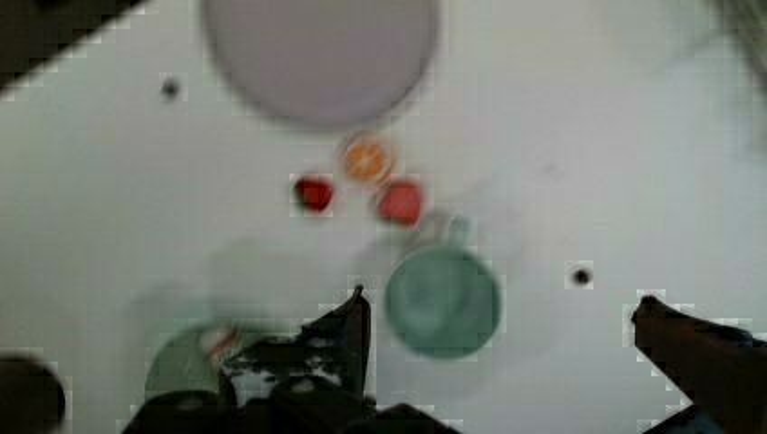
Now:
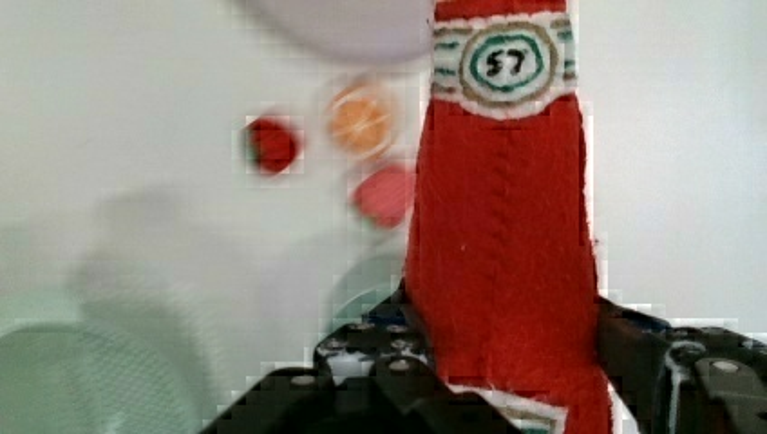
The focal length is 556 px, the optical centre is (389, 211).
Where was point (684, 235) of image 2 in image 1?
[578, 191]
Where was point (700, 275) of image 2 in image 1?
[594, 215]
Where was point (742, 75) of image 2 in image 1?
[597, 61]
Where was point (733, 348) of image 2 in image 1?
on the gripper
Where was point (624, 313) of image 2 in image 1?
on the gripper
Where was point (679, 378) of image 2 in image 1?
on the gripper
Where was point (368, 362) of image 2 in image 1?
on the gripper
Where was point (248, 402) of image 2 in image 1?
on the gripper
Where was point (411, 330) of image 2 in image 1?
on the gripper
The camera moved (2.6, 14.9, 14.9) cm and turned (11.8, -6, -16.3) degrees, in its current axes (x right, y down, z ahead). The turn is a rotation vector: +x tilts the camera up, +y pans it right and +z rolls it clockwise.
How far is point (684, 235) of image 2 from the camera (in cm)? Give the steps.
Match in image 1: (578, 191)
Lens distortion: small
Corrected for the turn = (578, 191) rotated by (-11.8, 6, 16.3) degrees = (632, 373)
Parallax in y = 373 − 235 = 138 px
Pixels from centre = 373 − 211 = 162 px
Depth = (focal length × move down − pixels from centre × move ahead) / parallax = (556 × 14.9 − 162 × 14.9) / 138 = (8284.4 − 2413.8) / 138 = 5870.6 / 138 = 42.5 cm
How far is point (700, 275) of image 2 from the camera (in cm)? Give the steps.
Match in image 1: (594, 215)
Lens distortion: small
Corrected for the turn = (594, 215) rotated by (-11.8, 6, 16.3) degrees = (644, 404)
Parallax in y = 404 − 275 = 129 px
Pixels from centre = 404 − 211 = 193 px
Depth = (focal length × move down − pixels from centre × move ahead) / parallax = (556 × 14.9 − 193 × 14.9) / 129 = (8284.4 − 2875.7) / 129 = 5408.7 / 129 = 41.9 cm
